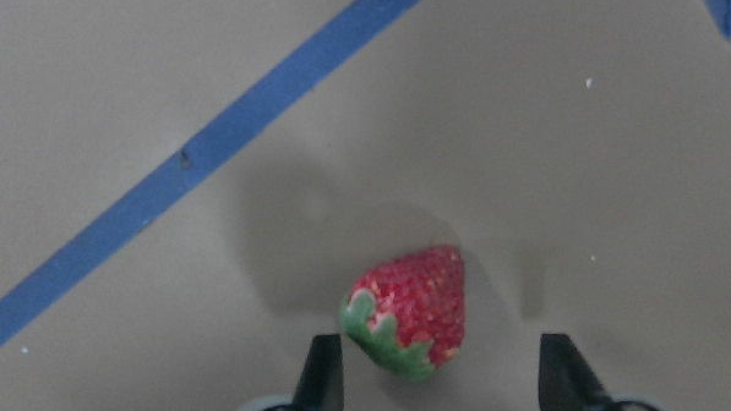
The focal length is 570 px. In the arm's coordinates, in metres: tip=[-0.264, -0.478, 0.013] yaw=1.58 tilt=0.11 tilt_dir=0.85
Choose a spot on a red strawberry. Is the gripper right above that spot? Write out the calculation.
Red strawberry: at (404, 310)
Where the gripper would land: (437, 342)
Offset right in the picture ≈ -0.011 m
Offset up in the picture ≈ 0.023 m
Picture right, in the arm's axes = (cos(yaw), sin(yaw)) = (cos(1.58), sin(1.58)) = (-0.009, 1.000)
Picture up, in the arm's axes = (-sin(yaw), cos(yaw)) = (-1.000, -0.009)
Move = offset right × picture right + offset up × picture up = -0.011 × (-0.009, 1.000) + 0.023 × (-1.000, -0.009) = (-0.023, -0.011) m
Goal = tip + move = (-0.264, -0.478) + (-0.023, -0.011) = (-0.287, -0.489) m
Length of the move = √((-0.023)² + (-0.011)²) = 0.025 m
Lined up (within 0.02 m)? 0.025 ≥ 0.02, so no
